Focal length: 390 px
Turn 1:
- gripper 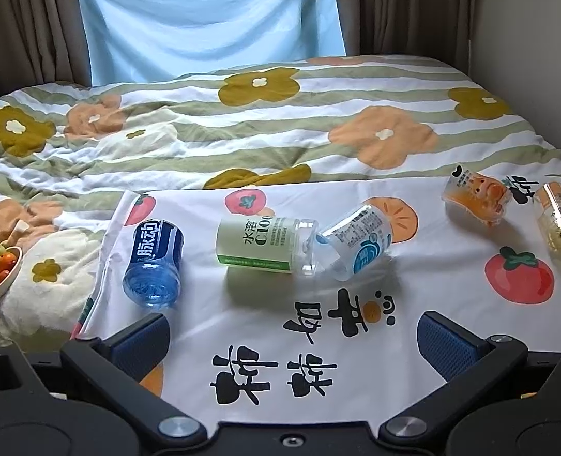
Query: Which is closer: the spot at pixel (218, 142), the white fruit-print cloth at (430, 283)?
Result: The white fruit-print cloth at (430, 283)
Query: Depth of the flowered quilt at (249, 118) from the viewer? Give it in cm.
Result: ~107.5 centimeters
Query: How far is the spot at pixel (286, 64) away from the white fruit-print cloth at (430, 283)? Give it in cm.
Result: ~111.6 centimeters
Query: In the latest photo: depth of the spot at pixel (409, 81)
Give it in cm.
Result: ~116.6 centimeters
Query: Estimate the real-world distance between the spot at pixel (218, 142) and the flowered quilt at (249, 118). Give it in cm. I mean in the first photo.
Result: ~13.3 centimeters
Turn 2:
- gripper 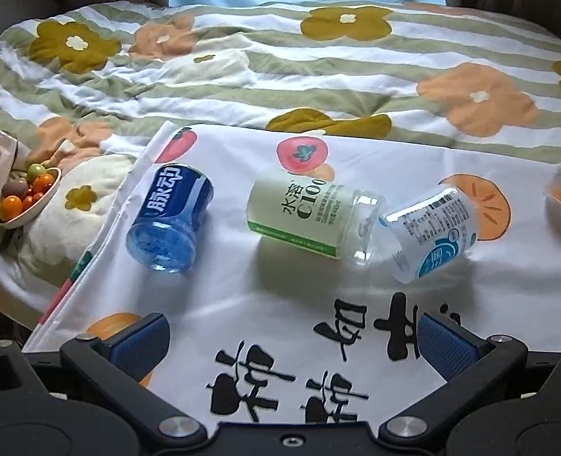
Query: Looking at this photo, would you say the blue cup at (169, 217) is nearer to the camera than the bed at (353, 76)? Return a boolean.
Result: True
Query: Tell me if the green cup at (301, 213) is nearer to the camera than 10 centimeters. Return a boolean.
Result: False
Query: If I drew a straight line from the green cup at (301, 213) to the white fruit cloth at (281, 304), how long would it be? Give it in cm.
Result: ~7.7 centimeters
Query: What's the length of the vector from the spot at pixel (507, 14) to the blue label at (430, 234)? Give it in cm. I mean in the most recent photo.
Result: ~137.7 centimeters
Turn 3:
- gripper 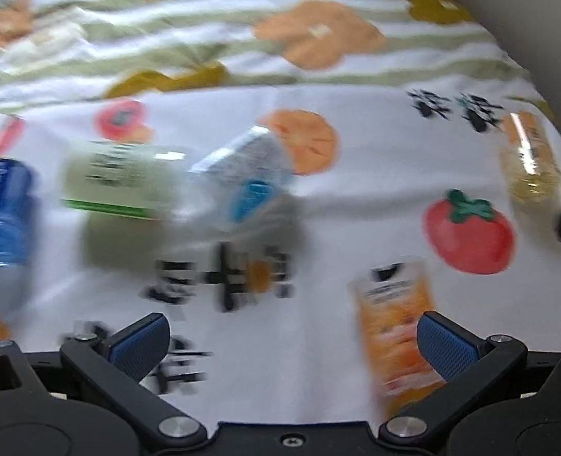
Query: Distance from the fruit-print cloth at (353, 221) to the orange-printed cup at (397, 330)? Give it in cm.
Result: ~12.0 centimeters
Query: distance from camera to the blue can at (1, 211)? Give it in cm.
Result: ~26.4 centimeters
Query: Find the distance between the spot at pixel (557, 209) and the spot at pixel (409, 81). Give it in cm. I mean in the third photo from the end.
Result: ~89.4 centimeters
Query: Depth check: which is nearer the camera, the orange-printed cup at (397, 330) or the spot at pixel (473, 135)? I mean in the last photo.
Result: The orange-printed cup at (397, 330)
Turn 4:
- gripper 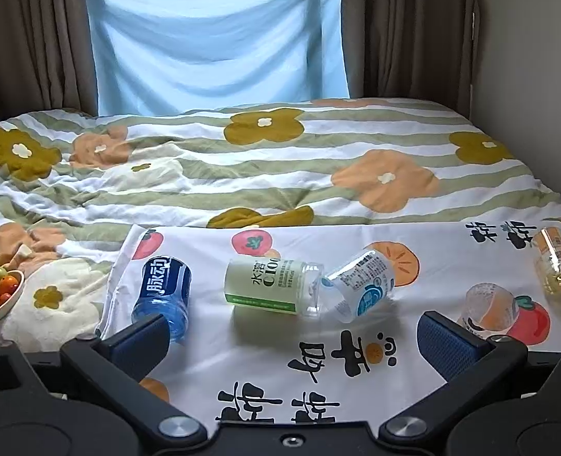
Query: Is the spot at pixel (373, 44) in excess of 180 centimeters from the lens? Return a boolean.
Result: False
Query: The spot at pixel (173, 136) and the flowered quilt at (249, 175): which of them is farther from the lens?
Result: The spot at pixel (173, 136)
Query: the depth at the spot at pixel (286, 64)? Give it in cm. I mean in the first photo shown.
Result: ~130.2 centimeters
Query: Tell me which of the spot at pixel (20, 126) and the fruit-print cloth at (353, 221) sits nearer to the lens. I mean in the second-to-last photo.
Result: The fruit-print cloth at (353, 221)
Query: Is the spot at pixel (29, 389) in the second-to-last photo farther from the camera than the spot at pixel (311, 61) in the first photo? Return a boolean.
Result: False
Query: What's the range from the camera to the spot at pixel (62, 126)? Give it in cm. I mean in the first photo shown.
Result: ~117.2 centimeters
